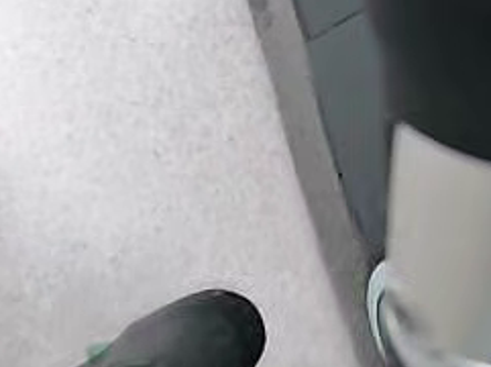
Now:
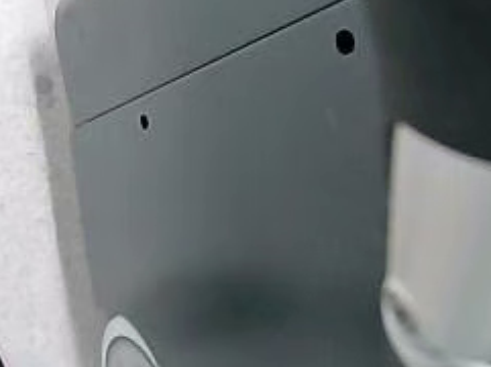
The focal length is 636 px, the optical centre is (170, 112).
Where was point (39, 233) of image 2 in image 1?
[275, 163]
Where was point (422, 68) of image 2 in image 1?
on the gripper
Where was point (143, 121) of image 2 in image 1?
out of view
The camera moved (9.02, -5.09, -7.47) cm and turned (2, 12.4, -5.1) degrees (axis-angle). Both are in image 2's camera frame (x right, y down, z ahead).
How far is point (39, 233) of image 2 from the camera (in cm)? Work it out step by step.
Match in image 1: (275, 163)
Lens distortion: small
Without the rotation = (275, 163) rotated by (-2, -12.4, 5.1) degrees = (131, 188)
Disparity in x = 131 - 39 = 92 px
Pixels from centre = 131 - 170 = -39 px
Depth = (focal length * move right - pixels from centre * move ahead) / disparity = (636 * 9.02 - (-39) * (-7.47)) / 92 = (5736.72 - 291.33) / 92 = 5445.39 / 92 = 59.2 cm
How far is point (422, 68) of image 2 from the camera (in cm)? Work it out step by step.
Match in image 1: it moves with the camera, so can't triangulate
Estimated depth ≈ 6.5 cm
